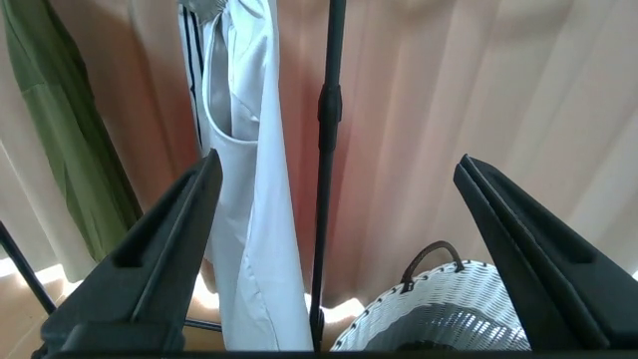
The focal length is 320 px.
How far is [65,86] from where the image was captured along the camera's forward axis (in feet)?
1.245

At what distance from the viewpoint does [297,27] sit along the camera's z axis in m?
0.562

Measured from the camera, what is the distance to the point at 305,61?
59.8 cm

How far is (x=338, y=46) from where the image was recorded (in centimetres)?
33.3

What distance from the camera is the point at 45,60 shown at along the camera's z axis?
35.3 centimetres

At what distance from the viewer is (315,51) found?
0.583 m

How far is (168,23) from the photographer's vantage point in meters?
0.547
